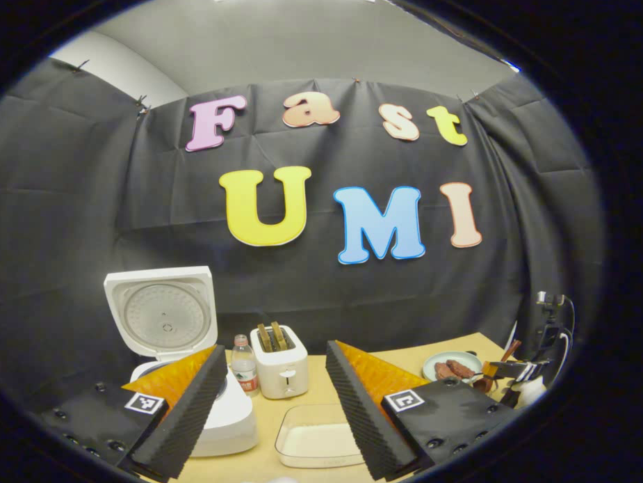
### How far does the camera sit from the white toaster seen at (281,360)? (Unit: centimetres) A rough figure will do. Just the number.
47

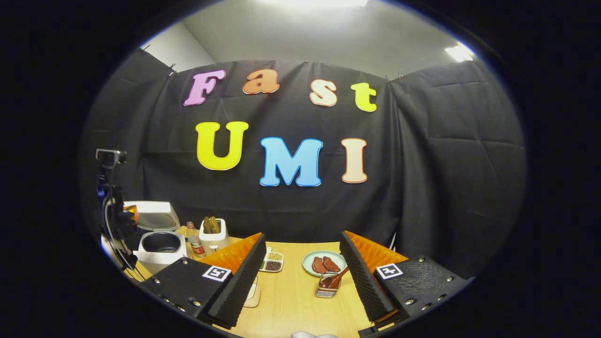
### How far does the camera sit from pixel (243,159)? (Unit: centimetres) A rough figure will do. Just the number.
78

